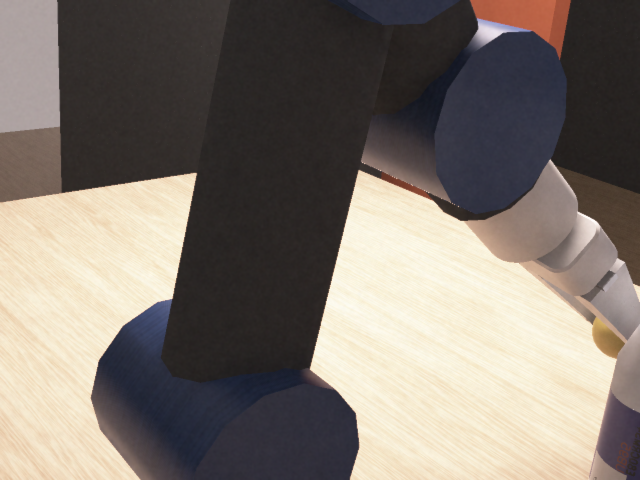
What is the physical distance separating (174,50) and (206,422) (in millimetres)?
1487

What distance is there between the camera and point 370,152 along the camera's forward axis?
1.719 feet

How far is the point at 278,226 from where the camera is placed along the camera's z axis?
16.48 inches

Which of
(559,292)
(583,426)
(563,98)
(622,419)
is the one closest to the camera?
(563,98)

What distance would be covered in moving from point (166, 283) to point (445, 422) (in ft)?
1.200

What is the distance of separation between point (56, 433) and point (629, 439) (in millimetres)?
430

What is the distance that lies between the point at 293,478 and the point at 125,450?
93mm

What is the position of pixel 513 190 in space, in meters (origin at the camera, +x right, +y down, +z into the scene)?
(0.112, -0.029, 0.518)

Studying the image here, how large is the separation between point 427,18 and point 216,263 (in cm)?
15.1

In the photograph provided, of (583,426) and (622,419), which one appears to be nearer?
(622,419)

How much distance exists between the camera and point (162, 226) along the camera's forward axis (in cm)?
113.8

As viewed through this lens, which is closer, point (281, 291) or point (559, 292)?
point (281, 291)

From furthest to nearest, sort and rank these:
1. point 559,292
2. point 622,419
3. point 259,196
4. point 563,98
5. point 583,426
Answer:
point 583,426 → point 559,292 → point 622,419 → point 563,98 → point 259,196

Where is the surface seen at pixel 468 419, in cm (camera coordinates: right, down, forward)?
(12.9, 15.6, 77.6)

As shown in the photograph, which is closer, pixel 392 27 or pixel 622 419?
pixel 392 27

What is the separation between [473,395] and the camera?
814 mm

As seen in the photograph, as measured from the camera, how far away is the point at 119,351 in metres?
0.488

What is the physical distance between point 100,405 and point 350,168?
19.4cm

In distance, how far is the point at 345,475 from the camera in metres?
0.478

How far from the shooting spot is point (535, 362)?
0.883 meters

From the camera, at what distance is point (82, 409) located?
0.739m

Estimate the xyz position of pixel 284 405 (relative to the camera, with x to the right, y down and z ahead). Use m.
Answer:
(-0.017, 0.080, 0.432)

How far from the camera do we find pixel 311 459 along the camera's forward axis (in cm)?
45.8
